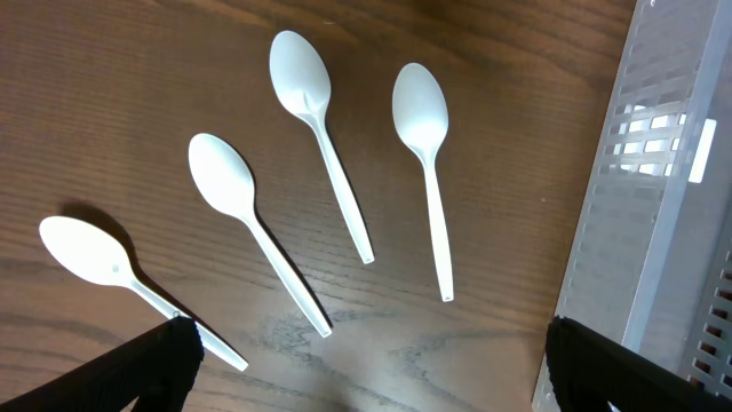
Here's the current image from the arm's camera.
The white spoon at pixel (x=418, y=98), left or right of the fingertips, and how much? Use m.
Right: 0.034 metres

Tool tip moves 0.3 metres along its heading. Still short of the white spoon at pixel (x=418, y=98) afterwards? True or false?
False

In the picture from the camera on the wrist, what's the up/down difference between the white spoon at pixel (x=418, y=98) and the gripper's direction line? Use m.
Up: 0.027 metres

